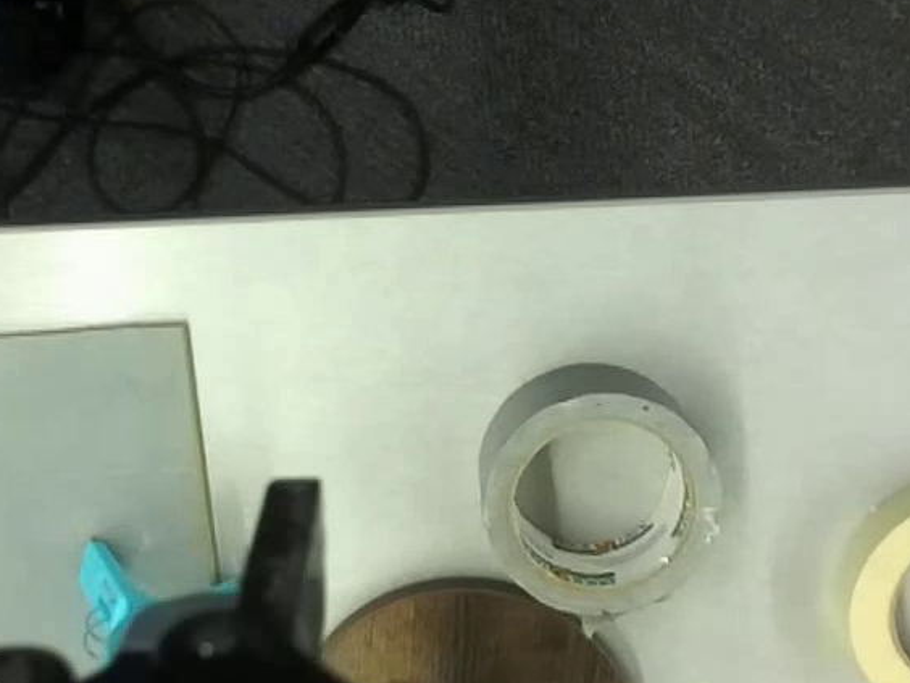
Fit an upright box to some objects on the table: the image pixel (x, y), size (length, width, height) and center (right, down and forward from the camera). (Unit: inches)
gray duct tape roll: [631, 572], [4.2, 4.0, 2.0], [2.6, 2.5, 21.2] in

